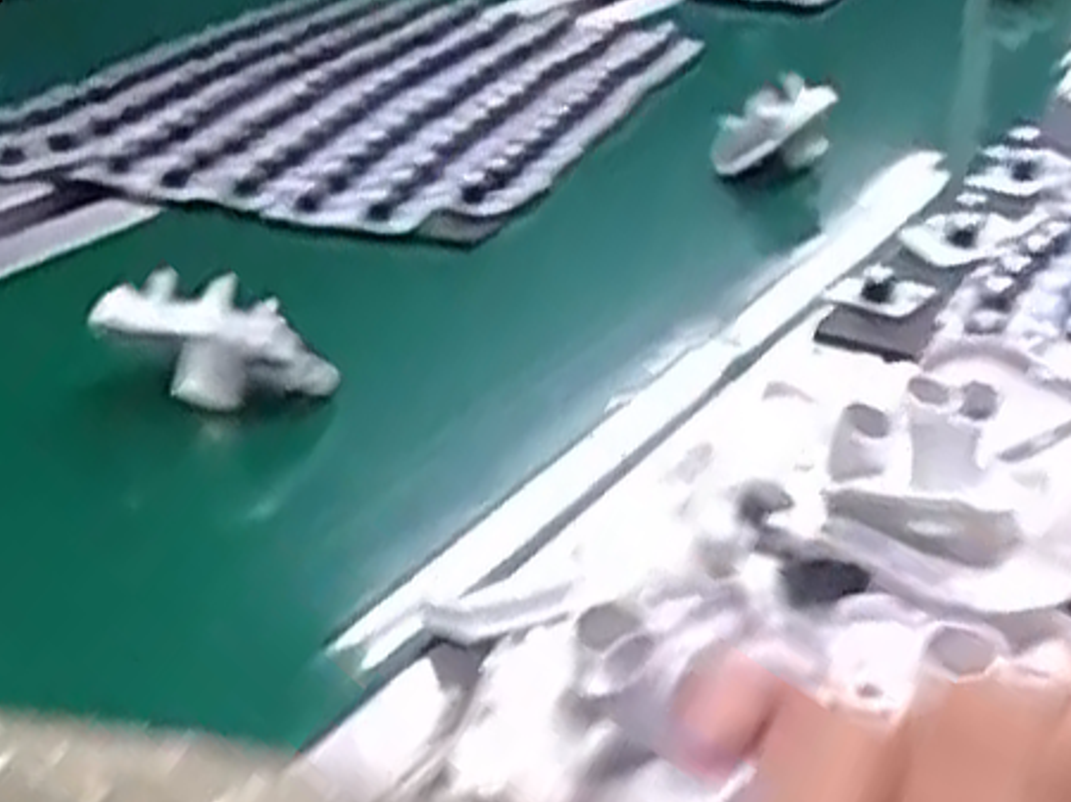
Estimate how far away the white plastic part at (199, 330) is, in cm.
74.3
